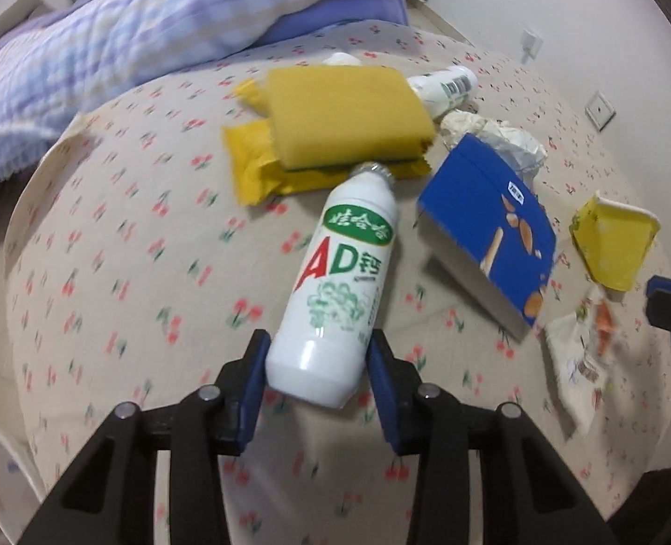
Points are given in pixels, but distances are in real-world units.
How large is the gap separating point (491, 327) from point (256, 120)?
209 mm

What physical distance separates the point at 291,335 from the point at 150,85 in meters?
0.300

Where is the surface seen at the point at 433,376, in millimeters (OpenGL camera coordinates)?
(49, -51, -130)

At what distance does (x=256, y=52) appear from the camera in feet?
0.749

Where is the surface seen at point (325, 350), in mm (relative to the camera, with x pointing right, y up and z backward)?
(-3, -27, -98)

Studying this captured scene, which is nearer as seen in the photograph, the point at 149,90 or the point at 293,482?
the point at 293,482

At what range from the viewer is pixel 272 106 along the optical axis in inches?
4.84

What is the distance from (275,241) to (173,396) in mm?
97

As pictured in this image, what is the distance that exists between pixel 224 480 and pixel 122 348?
0.088 meters

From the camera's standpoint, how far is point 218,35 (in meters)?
0.192

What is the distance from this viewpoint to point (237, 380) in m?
0.085

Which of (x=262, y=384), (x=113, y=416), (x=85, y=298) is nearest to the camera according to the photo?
(x=113, y=416)

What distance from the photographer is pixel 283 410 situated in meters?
0.119

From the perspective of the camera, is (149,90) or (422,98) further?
(149,90)

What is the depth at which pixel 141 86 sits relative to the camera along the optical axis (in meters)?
0.208

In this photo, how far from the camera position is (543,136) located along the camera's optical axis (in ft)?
0.755

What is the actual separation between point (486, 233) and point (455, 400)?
0.259 ft

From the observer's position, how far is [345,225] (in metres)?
0.119

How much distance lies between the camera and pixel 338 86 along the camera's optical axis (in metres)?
0.131

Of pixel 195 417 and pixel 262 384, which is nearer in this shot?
pixel 195 417

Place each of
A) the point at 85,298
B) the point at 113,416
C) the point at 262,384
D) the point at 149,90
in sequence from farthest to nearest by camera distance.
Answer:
the point at 149,90 > the point at 85,298 > the point at 262,384 > the point at 113,416

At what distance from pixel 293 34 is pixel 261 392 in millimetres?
341

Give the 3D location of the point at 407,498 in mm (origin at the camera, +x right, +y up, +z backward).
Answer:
(37, -110, -105)
